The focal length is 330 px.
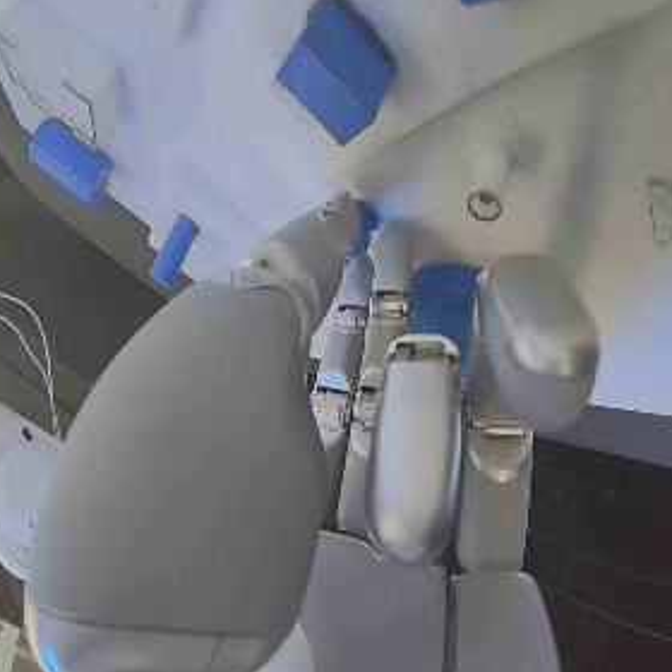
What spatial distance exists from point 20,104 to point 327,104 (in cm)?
29.3

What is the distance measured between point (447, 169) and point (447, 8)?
1.78 inches

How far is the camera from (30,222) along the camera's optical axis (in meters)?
0.93

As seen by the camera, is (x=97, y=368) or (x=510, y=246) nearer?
(x=510, y=246)

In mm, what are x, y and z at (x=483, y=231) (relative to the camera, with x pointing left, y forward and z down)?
(-52, 108, -29)

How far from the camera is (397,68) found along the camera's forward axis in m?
0.07

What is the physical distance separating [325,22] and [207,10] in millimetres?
46

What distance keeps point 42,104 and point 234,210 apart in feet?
0.46

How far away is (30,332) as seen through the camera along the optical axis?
0.81 m

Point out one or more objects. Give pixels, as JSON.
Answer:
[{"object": "board", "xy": [632, 169]}]

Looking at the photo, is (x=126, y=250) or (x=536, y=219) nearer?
(x=536, y=219)

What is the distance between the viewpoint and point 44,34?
8.4 centimetres

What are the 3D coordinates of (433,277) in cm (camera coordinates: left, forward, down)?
(-4.1, 13.4, -1.9)

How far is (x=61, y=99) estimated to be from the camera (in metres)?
0.11

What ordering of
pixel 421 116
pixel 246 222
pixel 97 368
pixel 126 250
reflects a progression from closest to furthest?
pixel 421 116, pixel 246 222, pixel 126 250, pixel 97 368

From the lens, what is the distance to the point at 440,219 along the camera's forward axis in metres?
0.11

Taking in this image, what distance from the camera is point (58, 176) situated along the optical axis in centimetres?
17.1

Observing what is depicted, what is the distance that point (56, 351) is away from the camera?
0.92 meters
